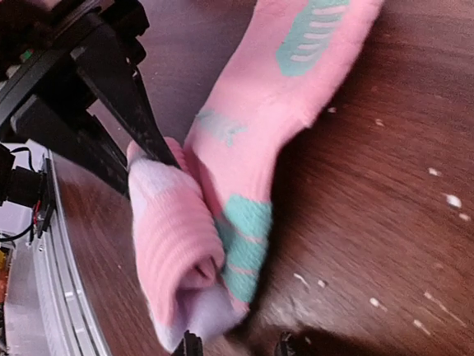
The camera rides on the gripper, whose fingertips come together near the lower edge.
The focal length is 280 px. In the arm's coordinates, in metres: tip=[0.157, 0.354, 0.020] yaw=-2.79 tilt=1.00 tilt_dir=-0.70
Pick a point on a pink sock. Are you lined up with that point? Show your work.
Pink sock: at (299, 47)
Spot straight below the gripper: (260, 341)
Offset right in the picture ≈ 0.044 m
Offset up in the picture ≈ 0.114 m
Picture right, in the arm's axes = (cos(yaw), sin(yaw)) = (cos(-2.79), sin(-2.79)) = (-0.939, -0.344)
Picture up, in the arm's axes = (-sin(yaw), cos(yaw)) = (0.344, -0.939)
Move = offset right × picture right + offset up × picture up = 0.044 × (-0.939, -0.344) + 0.114 × (0.344, -0.939) = (-0.002, -0.122) m
Target = tip + move = (0.157, 0.354) + (-0.002, -0.122) = (0.155, 0.232) m
Distance to move = √((-0.002)² + (-0.122)²) = 0.122 m
Lined up (within 0.02 m)? 0.122 ≥ 0.02, so no
